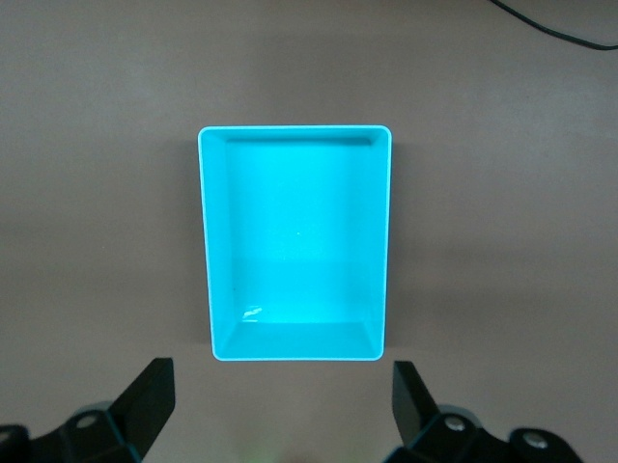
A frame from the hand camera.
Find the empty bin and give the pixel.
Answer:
(x=294, y=128)
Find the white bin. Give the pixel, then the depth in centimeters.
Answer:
Not in this picture.
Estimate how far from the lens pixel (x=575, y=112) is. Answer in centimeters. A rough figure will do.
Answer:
53 centimetres.
